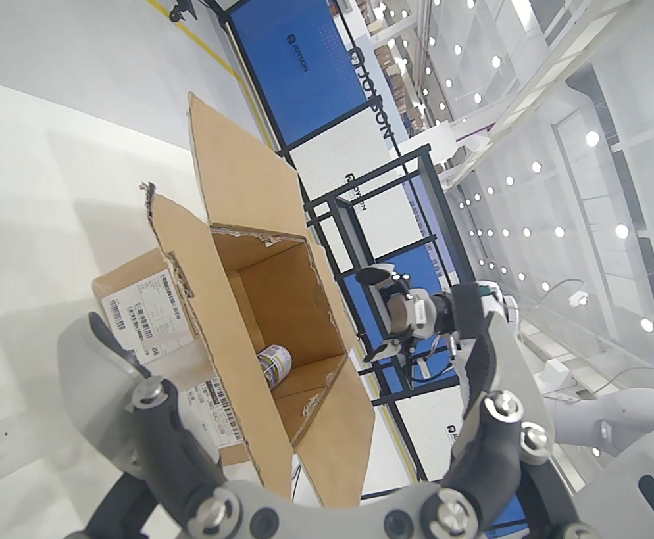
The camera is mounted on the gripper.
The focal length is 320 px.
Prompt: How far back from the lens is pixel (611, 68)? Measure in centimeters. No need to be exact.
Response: Approximately 376 centimetres.

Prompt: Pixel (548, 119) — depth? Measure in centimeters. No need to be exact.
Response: Approximately 464 centimetres.

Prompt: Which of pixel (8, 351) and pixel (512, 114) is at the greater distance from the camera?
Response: Pixel (512, 114).

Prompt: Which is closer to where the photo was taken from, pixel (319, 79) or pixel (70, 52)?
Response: Pixel (70, 52).

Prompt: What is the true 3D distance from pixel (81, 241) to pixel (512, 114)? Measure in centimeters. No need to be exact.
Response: Approximately 577 centimetres.

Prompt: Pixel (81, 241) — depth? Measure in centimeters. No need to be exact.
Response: Approximately 35 centimetres.

